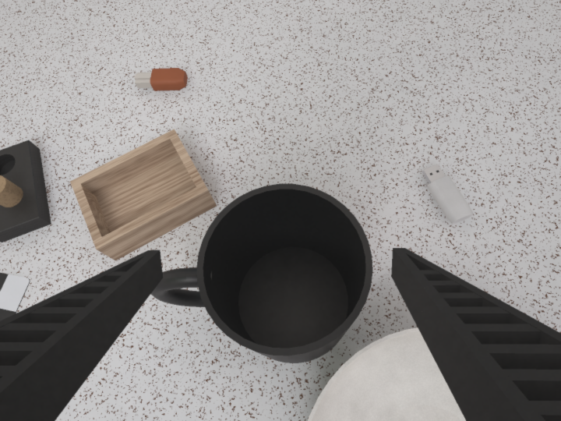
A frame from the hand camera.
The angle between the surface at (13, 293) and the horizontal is 0 deg.
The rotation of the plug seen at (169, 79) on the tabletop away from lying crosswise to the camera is 1 deg.
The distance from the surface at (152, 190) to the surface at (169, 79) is 103 millimeters.
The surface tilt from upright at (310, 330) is 90 deg.
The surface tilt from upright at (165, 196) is 90 deg.
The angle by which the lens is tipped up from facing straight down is 24 deg.
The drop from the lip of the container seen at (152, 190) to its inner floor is 22 millimeters.
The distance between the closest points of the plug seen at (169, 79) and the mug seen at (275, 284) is 169 millimeters.
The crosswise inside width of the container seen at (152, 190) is 48 millimeters.
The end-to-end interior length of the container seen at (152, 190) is 72 millimeters.
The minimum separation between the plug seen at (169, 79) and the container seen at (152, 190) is 61 millimeters.
